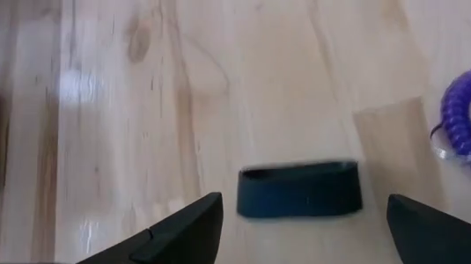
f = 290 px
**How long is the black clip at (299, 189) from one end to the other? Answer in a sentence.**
Based on the photo, the length of the black clip at (299, 189) is estimated at 0.053 meters.

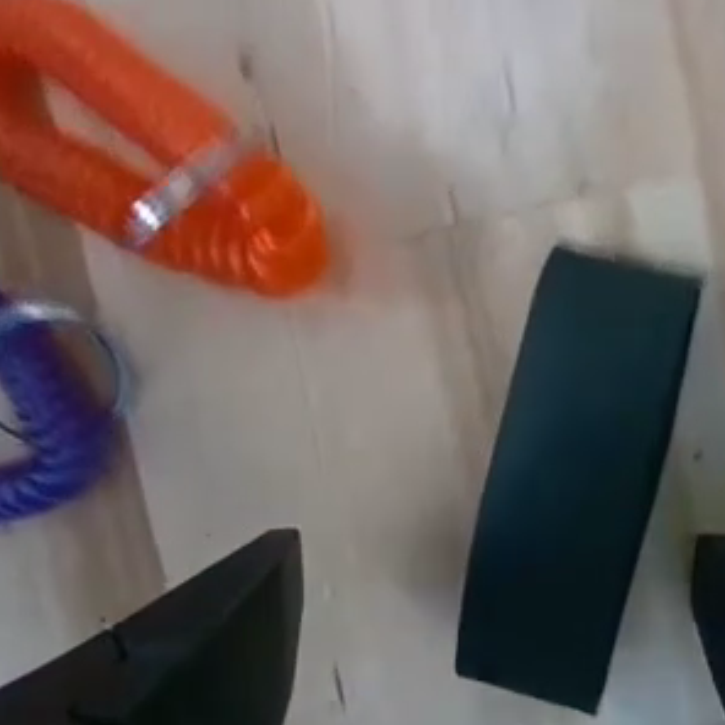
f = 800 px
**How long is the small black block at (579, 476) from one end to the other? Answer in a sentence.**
Based on the photo, the length of the small black block at (579, 476) is estimated at 0.057 meters.

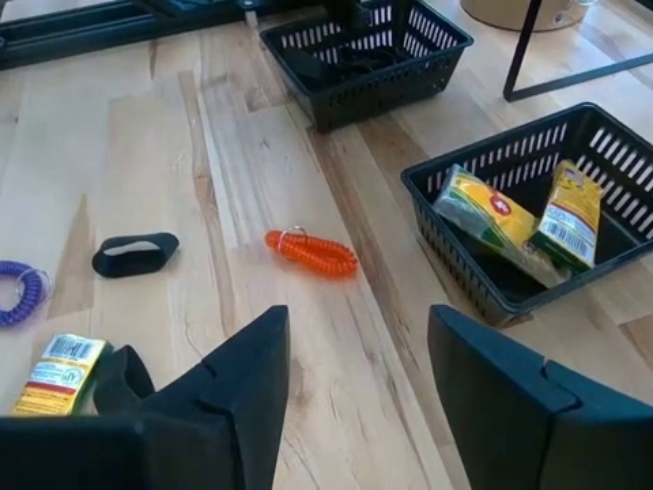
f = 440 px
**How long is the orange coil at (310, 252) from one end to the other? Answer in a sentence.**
Based on the photo, the length of the orange coil at (310, 252) is estimated at 0.068 meters.

